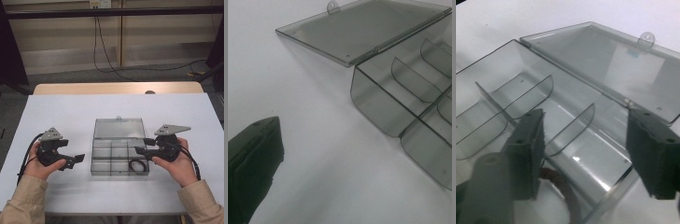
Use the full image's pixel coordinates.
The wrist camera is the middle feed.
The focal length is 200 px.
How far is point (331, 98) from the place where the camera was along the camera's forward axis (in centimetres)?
19.6

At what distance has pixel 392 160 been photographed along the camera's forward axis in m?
0.166

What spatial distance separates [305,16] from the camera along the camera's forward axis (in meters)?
0.269

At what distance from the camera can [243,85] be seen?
19.3 centimetres

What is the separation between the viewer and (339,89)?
0.204 meters

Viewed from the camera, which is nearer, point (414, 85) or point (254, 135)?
point (254, 135)

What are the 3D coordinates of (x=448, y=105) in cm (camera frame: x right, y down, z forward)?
(11.3, -0.6, 20.4)

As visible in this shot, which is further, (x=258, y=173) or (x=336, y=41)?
(x=336, y=41)

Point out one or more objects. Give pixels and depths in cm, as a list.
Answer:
- box (378, 100): 15.9 cm

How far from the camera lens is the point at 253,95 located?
188 mm

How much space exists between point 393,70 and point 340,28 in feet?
0.330

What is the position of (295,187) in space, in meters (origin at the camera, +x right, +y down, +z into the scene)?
(-0.032, 0.054, 0.147)

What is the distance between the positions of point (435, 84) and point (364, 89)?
106 millimetres

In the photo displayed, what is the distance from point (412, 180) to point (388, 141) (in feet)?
0.122

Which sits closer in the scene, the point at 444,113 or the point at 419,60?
the point at 444,113

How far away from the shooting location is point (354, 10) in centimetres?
29.3

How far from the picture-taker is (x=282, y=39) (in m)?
0.237

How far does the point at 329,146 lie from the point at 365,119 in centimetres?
4.3
